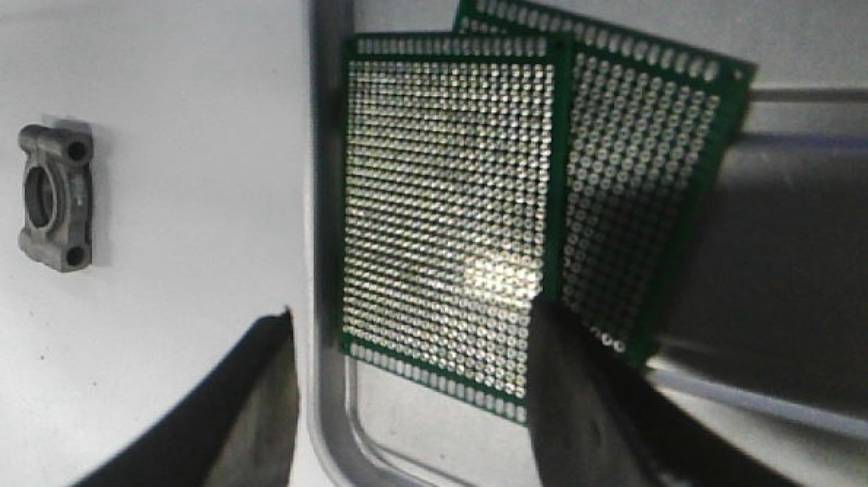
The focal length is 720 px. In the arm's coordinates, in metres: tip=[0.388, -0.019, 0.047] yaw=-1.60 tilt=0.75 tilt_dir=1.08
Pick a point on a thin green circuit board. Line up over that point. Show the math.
Thin green circuit board: pixel (457, 120)
Spot straight below the gripper: (540, 314)
Gap right in the picture ~ -0.018 m
Gap up in the picture ~ 0.040 m
Picture right, in the arm's axes = (cos(yaw), sin(yaw)) = (cos(-1.60), sin(-1.60)) = (-0.029, -1.000)
Picture up, in the arm's axes = (-sin(yaw), cos(yaw)) = (1.000, -0.029)
Move = gap right * picture right + gap up * picture up = -0.018 * (-0.029, -1.000) + 0.040 * (1.000, -0.029) = (0.041, 0.017) m
Goal = tip + move = (0.388, -0.019) + (0.041, 0.017) = (0.429, -0.002) m
Distance to move = sqrt(0.041**2 + 0.017**2) = 0.044 m
Already lined up (within 0.02 m)? 0.044 >= 0.02, so no
